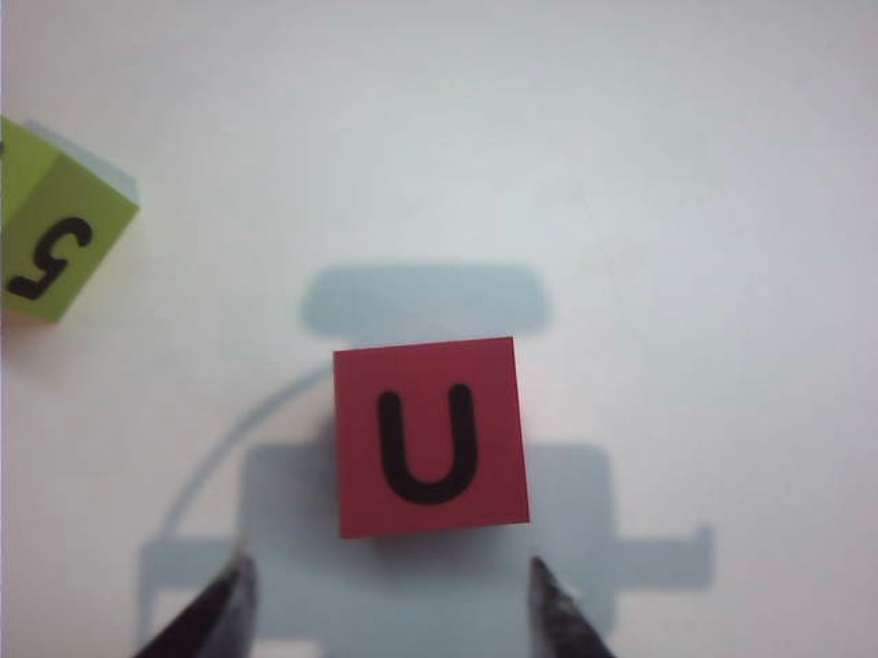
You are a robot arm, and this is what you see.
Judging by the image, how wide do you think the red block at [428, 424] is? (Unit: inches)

2.0 in wide.

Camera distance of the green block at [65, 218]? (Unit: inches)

Its depth is about 8.2 in.

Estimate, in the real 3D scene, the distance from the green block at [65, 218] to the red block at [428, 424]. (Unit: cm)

Estimated: 14.1 cm.

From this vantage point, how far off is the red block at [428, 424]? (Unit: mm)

It's roughly 171 mm from the lens.

